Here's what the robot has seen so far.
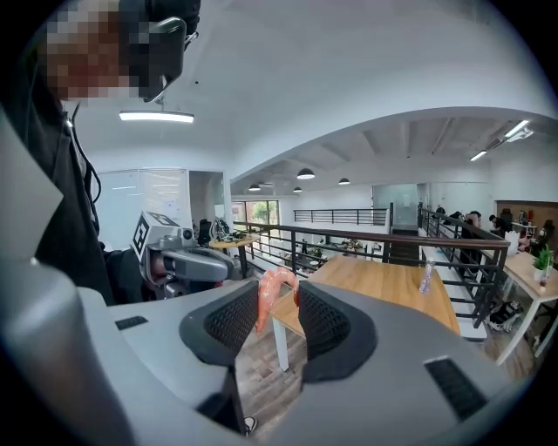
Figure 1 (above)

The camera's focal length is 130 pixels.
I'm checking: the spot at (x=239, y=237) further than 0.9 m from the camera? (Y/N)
Y
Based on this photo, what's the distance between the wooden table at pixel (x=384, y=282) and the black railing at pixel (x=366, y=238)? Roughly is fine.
0.5 m
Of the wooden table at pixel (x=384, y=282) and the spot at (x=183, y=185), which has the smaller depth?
the wooden table at pixel (x=384, y=282)
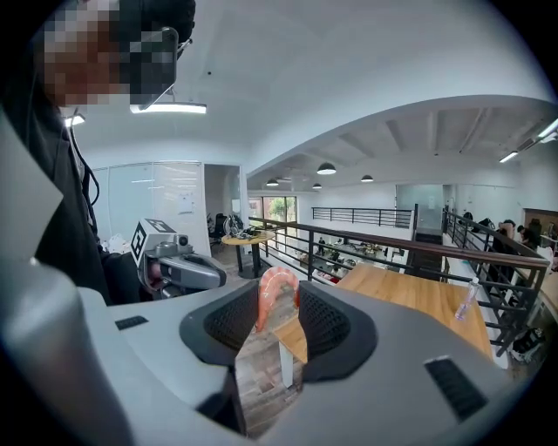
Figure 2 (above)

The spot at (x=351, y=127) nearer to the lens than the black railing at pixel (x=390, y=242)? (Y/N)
N
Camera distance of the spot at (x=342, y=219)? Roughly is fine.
6.2 m
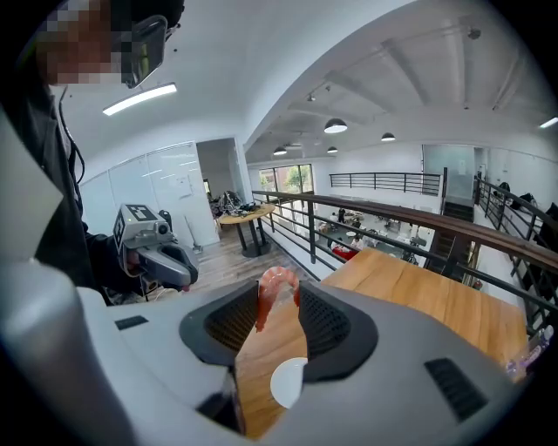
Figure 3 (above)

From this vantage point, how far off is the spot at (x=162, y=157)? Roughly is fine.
1.8 m
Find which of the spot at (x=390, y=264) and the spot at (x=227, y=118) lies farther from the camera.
the spot at (x=227, y=118)
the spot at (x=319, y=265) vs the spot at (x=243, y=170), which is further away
the spot at (x=243, y=170)
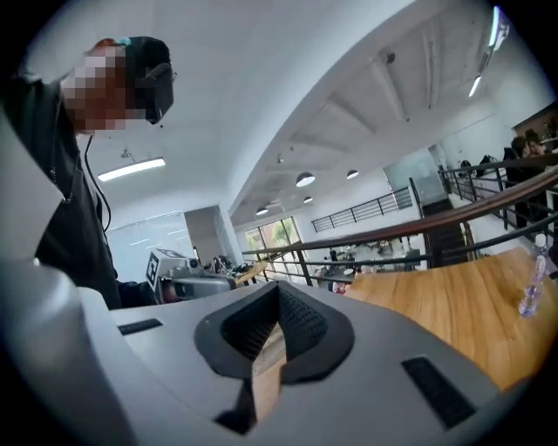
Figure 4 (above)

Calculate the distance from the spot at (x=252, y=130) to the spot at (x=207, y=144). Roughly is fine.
1.5 m
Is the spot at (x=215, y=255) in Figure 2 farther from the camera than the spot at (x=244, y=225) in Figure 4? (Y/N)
N
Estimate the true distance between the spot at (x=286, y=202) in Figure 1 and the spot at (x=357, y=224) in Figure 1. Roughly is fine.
4.0 m
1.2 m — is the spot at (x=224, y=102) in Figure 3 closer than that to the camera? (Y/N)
N
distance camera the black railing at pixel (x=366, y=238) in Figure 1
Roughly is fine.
1.0 m
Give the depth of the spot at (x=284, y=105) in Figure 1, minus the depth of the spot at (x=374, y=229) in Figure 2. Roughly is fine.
-3.4 m
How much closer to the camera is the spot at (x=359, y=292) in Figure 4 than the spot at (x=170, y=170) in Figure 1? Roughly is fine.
1.5 m
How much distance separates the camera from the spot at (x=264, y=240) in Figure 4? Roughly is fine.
6.4 m
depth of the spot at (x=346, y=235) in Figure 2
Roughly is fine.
1.2 m
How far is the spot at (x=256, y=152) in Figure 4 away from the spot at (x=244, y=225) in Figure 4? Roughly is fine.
4.0 m
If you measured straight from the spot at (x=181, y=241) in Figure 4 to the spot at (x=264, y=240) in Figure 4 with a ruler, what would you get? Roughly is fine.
4.4 m
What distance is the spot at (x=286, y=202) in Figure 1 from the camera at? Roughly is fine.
7.6 m
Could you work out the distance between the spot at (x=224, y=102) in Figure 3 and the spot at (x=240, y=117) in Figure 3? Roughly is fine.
0.5 m
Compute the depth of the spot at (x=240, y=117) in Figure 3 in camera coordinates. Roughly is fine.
2.2 m
